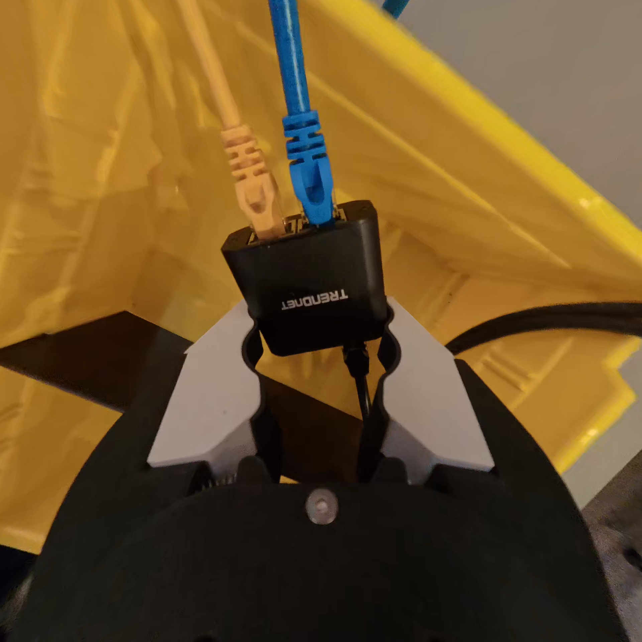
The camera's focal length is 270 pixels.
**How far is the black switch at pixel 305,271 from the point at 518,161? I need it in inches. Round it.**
3 inches

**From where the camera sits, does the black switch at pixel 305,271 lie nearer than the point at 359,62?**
no

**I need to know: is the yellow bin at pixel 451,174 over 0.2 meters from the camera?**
no

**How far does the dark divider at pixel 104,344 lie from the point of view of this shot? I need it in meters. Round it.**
0.14 meters

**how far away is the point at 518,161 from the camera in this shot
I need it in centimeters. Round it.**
7 centimeters

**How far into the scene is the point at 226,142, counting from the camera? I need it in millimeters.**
79 millimeters

